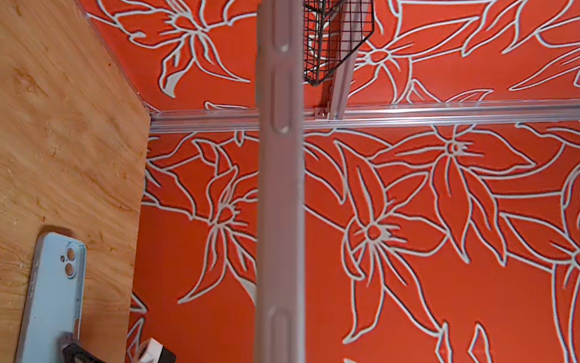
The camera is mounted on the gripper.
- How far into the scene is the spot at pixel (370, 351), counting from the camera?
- 75.0 centimetres.
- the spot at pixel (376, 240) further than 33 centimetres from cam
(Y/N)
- Y.
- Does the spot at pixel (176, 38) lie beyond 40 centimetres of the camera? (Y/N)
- Y.
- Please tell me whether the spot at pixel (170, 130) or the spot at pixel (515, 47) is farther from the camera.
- The spot at pixel (170, 130) is more distant.
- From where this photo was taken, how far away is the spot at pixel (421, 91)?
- It's roughly 82.7 centimetres from the lens.
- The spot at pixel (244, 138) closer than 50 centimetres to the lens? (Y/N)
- N.
